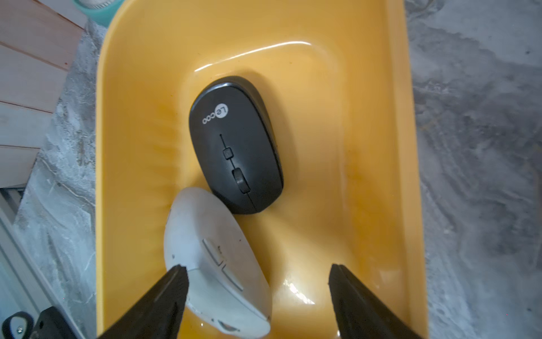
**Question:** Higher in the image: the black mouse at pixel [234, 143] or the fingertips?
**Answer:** The black mouse at pixel [234, 143].

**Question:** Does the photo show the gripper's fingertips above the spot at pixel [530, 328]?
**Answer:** Yes.

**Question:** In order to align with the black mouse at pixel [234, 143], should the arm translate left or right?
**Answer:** Left.

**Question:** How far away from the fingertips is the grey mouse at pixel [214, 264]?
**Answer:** Roughly 3.1 cm.

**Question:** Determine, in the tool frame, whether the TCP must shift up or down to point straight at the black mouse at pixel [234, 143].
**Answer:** Up.

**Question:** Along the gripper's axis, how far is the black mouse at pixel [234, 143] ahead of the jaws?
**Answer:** Roughly 6.5 cm.

